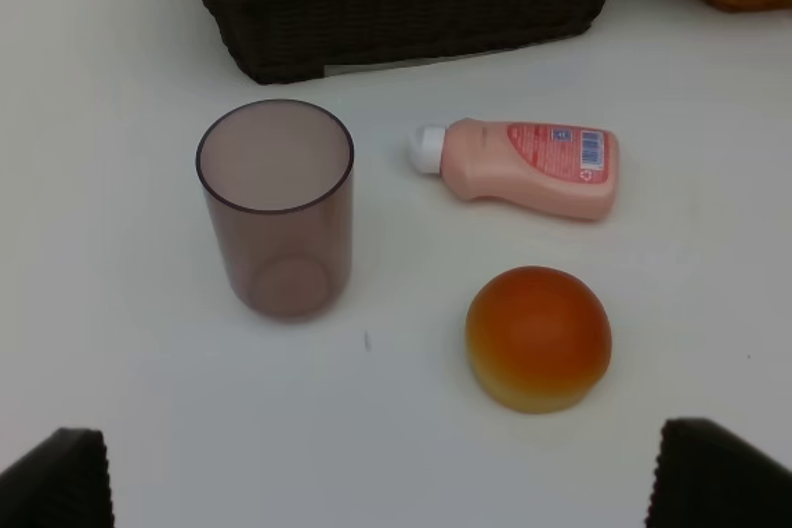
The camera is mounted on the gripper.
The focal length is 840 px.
If the robot must leave behind whichever item appears nearer the top of the photo, which of the peach-like fruit at (539,337) or the pink bottle at (530,167) does it take? Answer: The peach-like fruit
If this photo were placed immediately to the left of another photo, would the pink bottle at (530,167) be closer to the join than to this photo's outer edge? Answer: Yes
Does the right half of the photo contain more or less of the peach-like fruit at (539,337) than the left half? Answer: More
If you guide a person facing the camera toward the pink bottle at (530,167) by clock directions, with 12 straight ahead, is it closer to 3 o'clock or 9 o'clock? Answer: 9 o'clock
